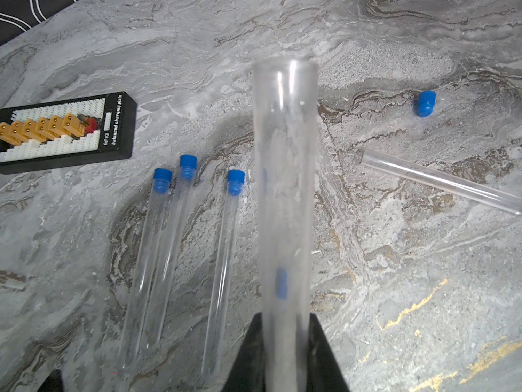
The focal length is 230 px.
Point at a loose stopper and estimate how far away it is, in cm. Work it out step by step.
Location: (426, 102)
Edge pixels: (425, 116), (428, 90)
Apparent size = √((428 − 425)² + (116 − 90)²) = 26 px
Real size ≈ 2.7 cm
Distance = focal length × real size / apparent size = 230 × 2.7 / 26 = 23.9 cm
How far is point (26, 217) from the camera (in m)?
0.235
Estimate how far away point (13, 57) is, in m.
0.308
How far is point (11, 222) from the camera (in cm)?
23.4
